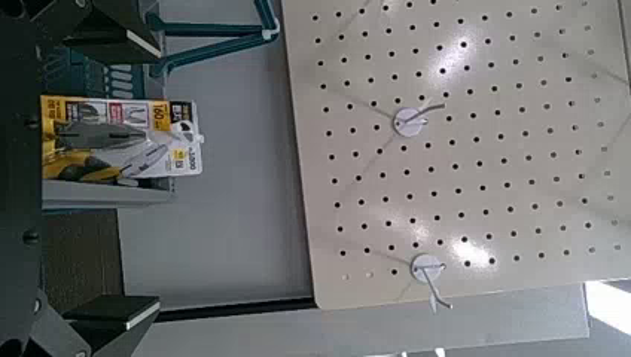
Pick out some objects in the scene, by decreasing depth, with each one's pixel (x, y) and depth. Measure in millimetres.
white pegboard hook: [408, 122]; 382 mm
beige pegboard: [487, 139]; 380 mm
white pegboard hook: [426, 268]; 378 mm

